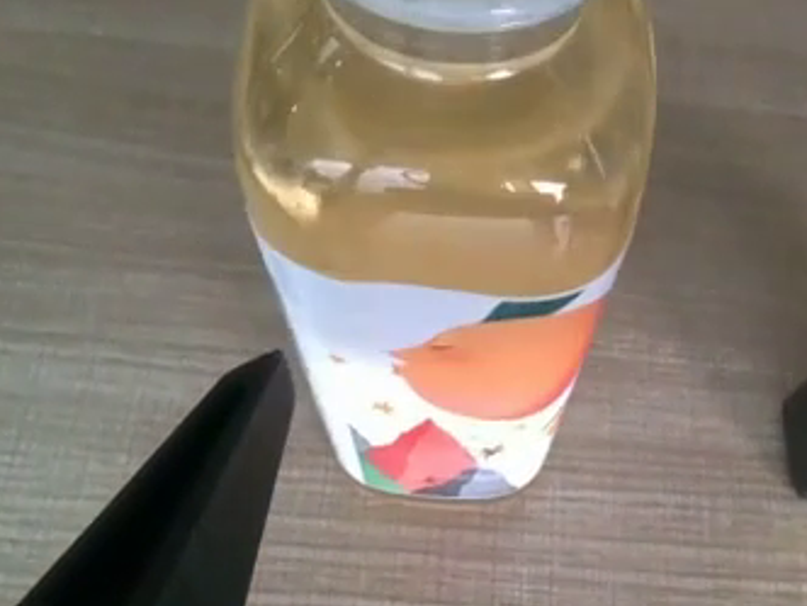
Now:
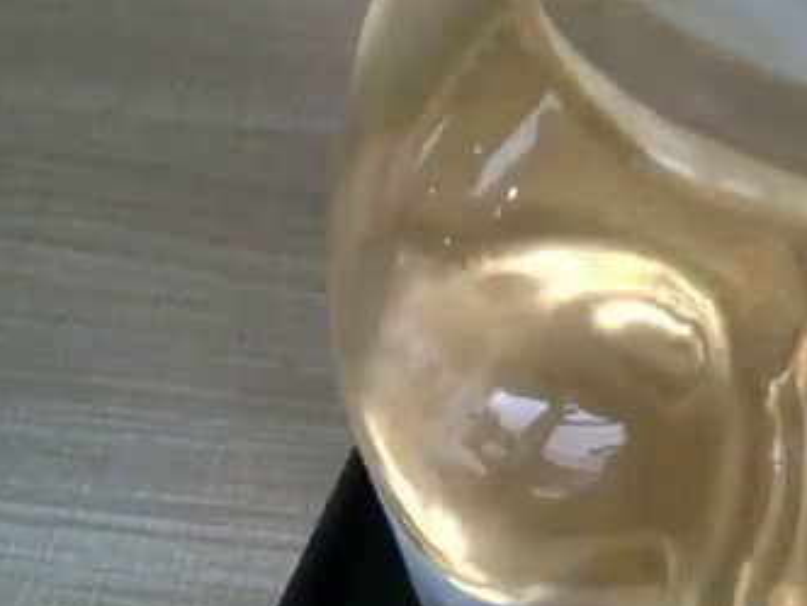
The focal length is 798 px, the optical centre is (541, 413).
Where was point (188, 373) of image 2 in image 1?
[41, 234]
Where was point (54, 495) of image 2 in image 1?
out of view
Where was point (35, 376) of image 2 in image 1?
out of view
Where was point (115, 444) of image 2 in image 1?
out of view
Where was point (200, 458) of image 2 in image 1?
[51, 298]
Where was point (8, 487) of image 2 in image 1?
out of view
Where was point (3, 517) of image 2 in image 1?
out of view
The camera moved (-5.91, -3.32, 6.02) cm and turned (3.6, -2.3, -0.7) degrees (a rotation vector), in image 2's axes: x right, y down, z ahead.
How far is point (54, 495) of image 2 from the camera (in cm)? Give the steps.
Match in image 1: out of view, so can't triangulate
Estimated depth ≈ 18.5 cm
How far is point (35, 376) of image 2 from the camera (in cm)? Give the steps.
Match in image 1: out of view, so can't triangulate
Estimated depth ≈ 19.5 cm
